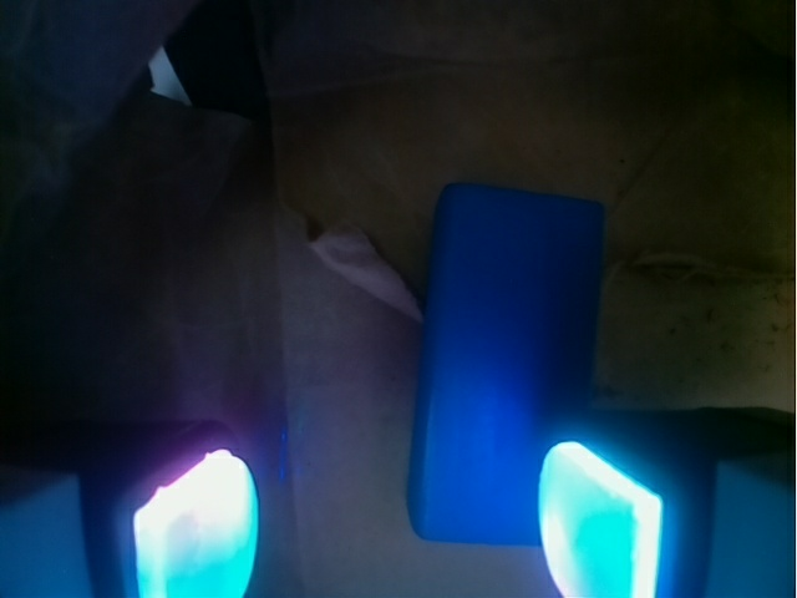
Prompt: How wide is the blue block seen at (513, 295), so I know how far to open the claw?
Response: 3.0 cm

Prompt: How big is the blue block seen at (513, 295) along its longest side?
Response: 6.2 cm

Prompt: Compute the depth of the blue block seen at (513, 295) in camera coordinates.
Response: 7.1 cm

